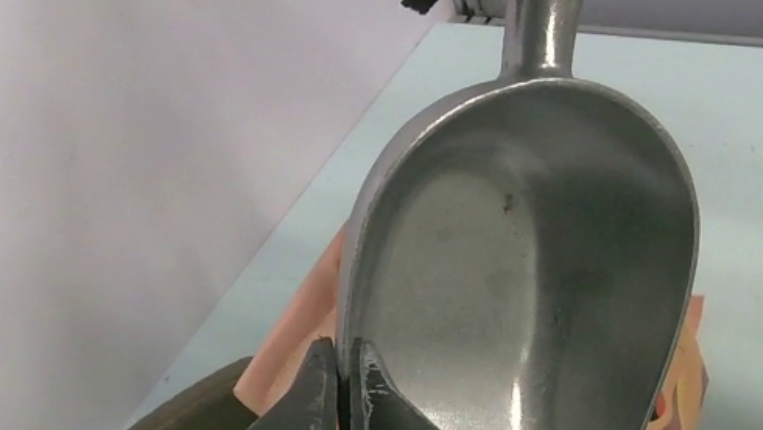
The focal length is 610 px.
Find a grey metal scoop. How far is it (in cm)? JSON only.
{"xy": [522, 237], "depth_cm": 16.6}
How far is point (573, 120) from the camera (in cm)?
13.5
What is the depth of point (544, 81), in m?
0.123
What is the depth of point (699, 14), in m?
0.669
